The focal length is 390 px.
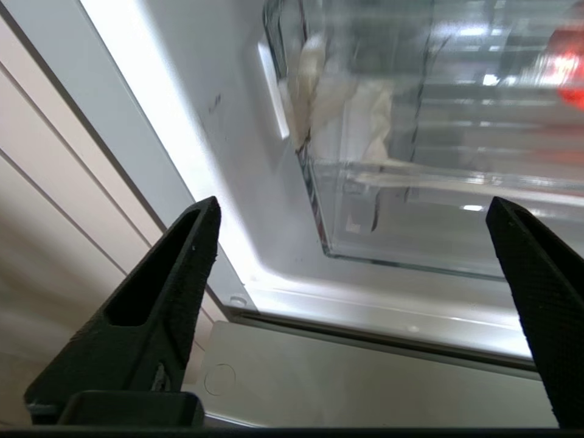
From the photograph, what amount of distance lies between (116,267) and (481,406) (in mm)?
284

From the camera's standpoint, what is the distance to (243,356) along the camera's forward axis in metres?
0.256

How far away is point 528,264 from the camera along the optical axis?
97 millimetres

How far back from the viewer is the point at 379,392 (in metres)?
0.231

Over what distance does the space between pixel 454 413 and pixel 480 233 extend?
0.105 m

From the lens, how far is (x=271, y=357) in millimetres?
253

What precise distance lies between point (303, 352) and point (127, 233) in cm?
14.2

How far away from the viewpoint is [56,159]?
0.718 ft

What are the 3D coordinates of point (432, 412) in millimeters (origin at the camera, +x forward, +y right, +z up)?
(220, 81, -112)

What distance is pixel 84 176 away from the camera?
0.226 m

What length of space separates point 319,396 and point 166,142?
17.0cm

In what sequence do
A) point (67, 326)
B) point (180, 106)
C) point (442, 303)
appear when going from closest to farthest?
point (180, 106) < point (442, 303) < point (67, 326)

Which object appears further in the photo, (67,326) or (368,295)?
(67,326)

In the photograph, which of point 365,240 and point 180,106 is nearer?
point 180,106

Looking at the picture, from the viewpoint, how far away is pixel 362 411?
22.7 cm

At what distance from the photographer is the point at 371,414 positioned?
0.225 meters

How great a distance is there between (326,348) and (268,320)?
0.046m

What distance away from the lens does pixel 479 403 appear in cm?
21.9

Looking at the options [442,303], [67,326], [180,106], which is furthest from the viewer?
[67,326]

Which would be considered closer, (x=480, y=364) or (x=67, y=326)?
(x=480, y=364)

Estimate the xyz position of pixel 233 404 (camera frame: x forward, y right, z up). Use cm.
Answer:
(24.1, -3.5, -11.2)

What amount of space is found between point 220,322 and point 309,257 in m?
0.087

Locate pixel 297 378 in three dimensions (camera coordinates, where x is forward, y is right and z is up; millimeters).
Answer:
(244, 3, -98)
